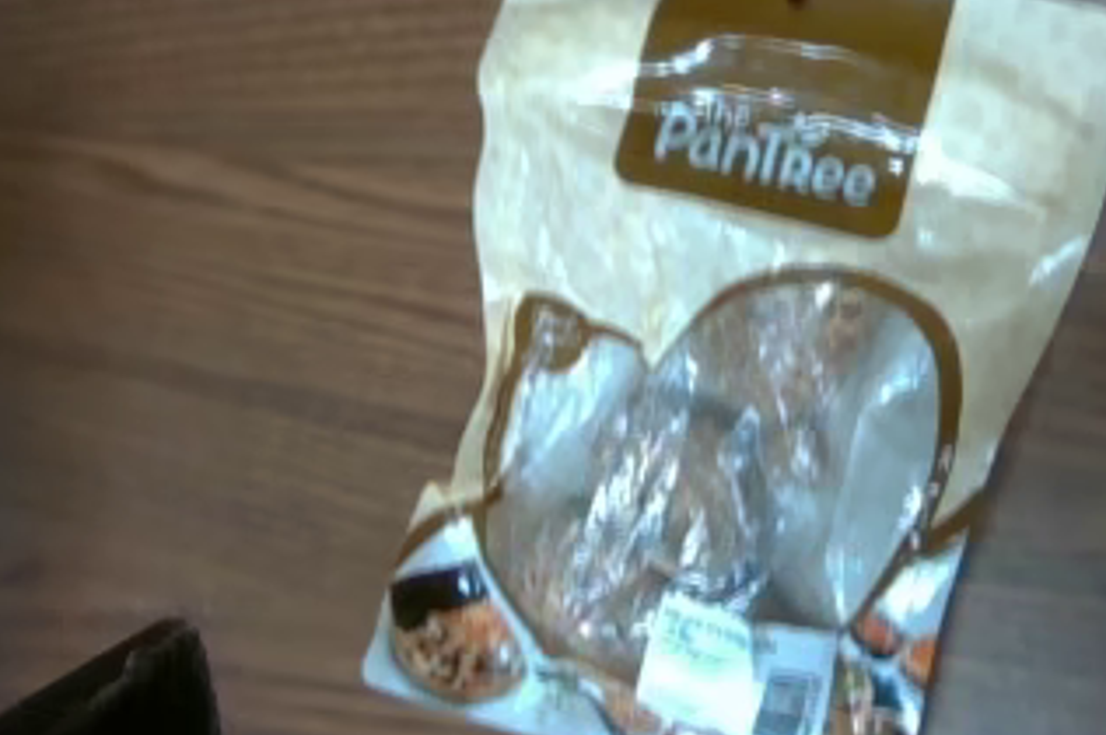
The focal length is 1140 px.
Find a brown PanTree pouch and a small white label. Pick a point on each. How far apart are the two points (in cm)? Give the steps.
Brown PanTree pouch: at (796, 159), depth ≈ 27.1 cm
Small white label: at (733, 680), depth ≈ 29.2 cm
Difference across the image ≈ 13.3 cm
Depth difference = 29.2 − 27.1 = 2.1 cm
Distance = √(difference across the image² + depth difference²) = √(13.3² + 2.1²) = 13.5 cm
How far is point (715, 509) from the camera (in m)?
0.29
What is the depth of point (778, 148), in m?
0.27
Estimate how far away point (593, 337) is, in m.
0.30
